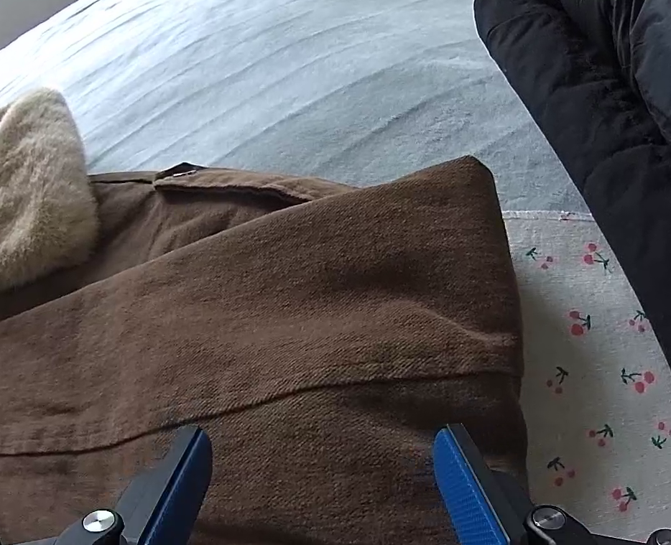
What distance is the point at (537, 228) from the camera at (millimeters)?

about 221mm

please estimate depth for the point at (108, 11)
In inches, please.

about 27.4in

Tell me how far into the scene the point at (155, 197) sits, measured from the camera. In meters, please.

about 0.246m

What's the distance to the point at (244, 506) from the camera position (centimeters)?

about 12.3cm

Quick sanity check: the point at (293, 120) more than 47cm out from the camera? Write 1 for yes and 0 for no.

0

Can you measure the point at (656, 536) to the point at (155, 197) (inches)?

about 10.7in

